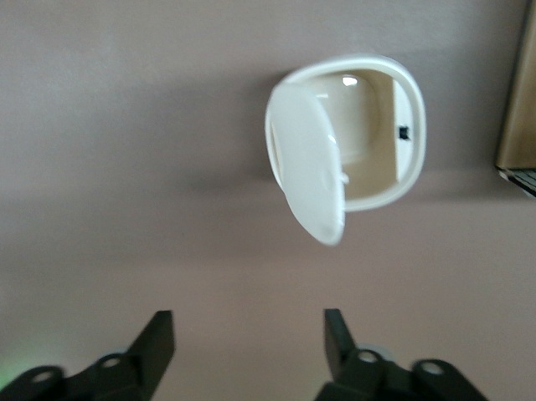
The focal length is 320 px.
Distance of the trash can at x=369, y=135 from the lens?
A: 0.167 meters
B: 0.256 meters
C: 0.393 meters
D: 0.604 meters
C
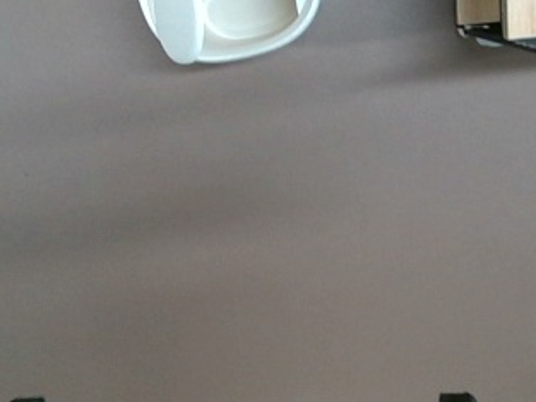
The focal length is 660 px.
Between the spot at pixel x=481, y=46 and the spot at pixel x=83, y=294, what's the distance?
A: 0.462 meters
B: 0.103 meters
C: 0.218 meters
A
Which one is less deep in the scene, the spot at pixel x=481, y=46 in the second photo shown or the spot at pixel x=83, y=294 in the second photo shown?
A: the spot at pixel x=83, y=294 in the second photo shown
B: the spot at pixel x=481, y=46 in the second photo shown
B
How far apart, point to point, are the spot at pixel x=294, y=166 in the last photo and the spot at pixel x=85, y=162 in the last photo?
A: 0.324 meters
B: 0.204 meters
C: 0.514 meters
B
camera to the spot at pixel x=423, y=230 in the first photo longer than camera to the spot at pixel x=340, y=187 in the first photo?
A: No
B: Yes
B
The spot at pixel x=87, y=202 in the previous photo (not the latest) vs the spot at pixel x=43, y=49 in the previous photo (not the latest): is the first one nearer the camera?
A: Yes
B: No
B
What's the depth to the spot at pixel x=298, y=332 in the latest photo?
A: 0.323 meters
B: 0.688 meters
B
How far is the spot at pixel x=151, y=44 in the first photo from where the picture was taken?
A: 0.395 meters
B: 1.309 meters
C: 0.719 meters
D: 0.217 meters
A
